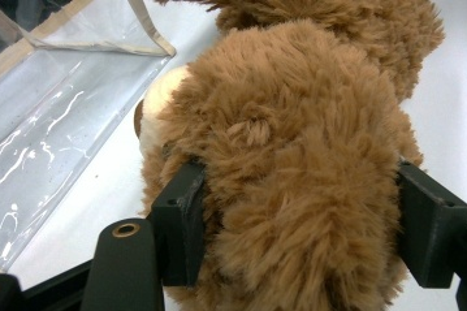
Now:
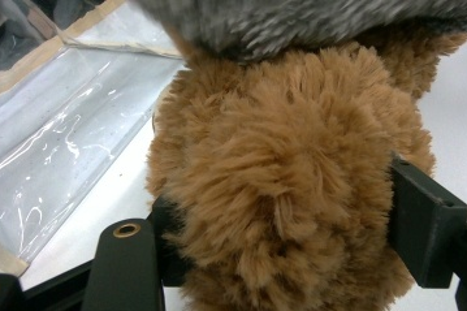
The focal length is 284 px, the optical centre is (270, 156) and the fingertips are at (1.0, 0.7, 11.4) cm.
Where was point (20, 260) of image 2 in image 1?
out of view
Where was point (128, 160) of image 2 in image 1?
[103, 160]
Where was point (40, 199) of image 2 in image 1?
[14, 205]
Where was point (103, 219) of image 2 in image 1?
[81, 222]
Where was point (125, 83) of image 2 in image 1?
[97, 83]
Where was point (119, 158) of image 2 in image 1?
[94, 158]
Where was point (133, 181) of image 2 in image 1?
[110, 182]
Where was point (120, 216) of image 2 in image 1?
[99, 218]
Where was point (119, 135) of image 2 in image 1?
[93, 136]
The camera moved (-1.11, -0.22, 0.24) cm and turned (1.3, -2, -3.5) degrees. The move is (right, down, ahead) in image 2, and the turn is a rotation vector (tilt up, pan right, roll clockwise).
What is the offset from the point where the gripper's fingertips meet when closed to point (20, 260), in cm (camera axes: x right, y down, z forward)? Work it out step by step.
Match in image 1: out of view, so can't triangulate
Depth by eye ~ 18.5 cm
Right of the camera ~ -16.5 cm
Down from the camera ~ 6.9 cm
From the fingertips = (right, down, depth) - fingertips = (-16.5, 6.9, 18.5) - (1.0, 0.7, 11.4) = (-17.5, 6.2, 7.1) cm
Would the fingertips close on that exact spot? no
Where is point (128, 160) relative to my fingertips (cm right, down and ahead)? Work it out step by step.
Match in image 1: (103, 160)
Lens distortion: small
Corrected for the turn = (103, 160) rotated by (-1.3, 2, 3.5) degrees = (116, 157)
Disparity in x = 116 - 128 = -12 px
Pixels from centre = 116 - 270 = -154 px
Depth = (focal length * move right - pixels from centre * move ahead) / disparity = (284 * (-1.11) - (-154) * 0.24) / (-12) = (-315.24 - (-36.96)) / (-12) = -278.28 / (-12) = 23.2 cm
Right of the camera ~ -11.8 cm
Down from the camera ~ 0.4 cm
From the fingertips = (right, down, depth) - fingertips = (-11.8, 0.4, 23.2) - (1.0, 0.7, 11.4) = (-12.8, -0.3, 11.8) cm
Would the fingertips close on that exact spot? no
